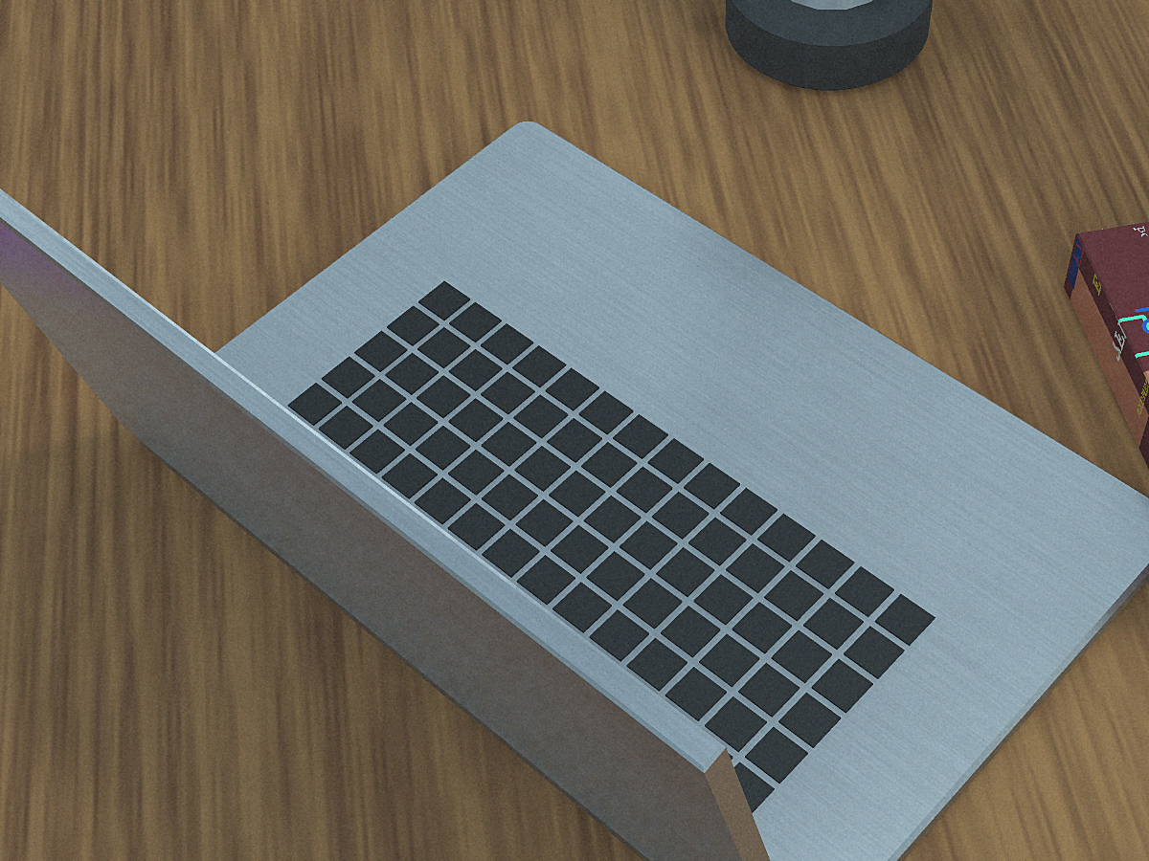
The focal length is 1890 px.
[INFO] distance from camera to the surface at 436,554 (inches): 18.9
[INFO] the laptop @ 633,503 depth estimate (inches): 29.4
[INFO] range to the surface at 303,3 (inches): 38.1
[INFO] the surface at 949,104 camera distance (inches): 35.4
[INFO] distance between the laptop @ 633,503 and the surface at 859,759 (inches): 5.5
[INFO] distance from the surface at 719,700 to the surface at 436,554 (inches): 9.4
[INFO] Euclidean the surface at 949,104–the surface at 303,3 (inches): 13.0
